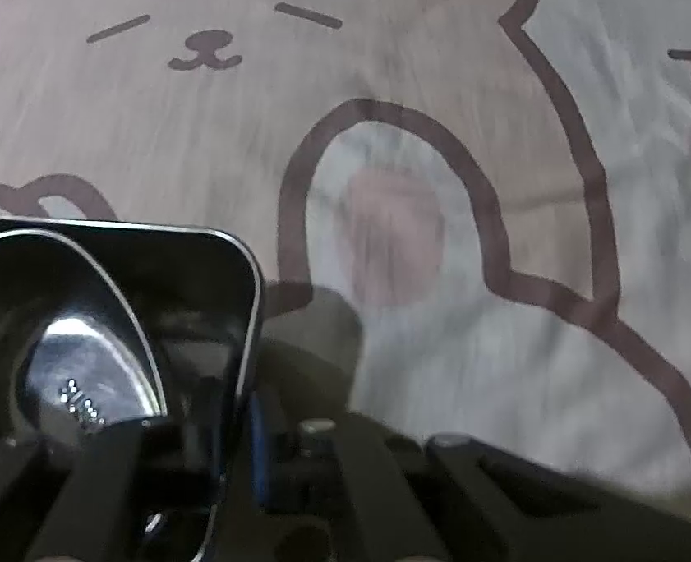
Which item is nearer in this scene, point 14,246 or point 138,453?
point 138,453

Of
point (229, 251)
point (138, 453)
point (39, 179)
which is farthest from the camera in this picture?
point (39, 179)

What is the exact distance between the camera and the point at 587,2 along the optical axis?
28.2 centimetres

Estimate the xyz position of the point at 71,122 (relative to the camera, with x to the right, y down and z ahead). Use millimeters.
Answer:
(-128, -75, 262)

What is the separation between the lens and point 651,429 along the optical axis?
0.198 m

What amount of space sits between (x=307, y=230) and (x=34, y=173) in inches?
5.18

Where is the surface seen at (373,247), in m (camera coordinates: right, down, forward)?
(0.011, -0.012, 0.230)

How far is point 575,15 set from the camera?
10.93 inches

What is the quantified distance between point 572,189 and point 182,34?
0.198m

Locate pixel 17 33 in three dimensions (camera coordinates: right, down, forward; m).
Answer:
(-0.183, -0.143, 0.292)

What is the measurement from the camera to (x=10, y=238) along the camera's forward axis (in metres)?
0.164

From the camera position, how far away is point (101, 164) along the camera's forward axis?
0.823 ft

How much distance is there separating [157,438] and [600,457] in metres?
0.160

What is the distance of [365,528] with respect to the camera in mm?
67

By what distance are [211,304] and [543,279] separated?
123 millimetres

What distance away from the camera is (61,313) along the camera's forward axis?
0.179 metres

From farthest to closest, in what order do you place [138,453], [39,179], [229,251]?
[39,179] > [229,251] > [138,453]

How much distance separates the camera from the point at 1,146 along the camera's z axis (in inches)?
10.19

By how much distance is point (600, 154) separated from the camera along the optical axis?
244 millimetres

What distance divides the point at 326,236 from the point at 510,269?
0.071 metres

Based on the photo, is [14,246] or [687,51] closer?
[14,246]

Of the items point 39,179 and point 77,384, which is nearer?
point 77,384

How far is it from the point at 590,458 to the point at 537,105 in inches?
5.86
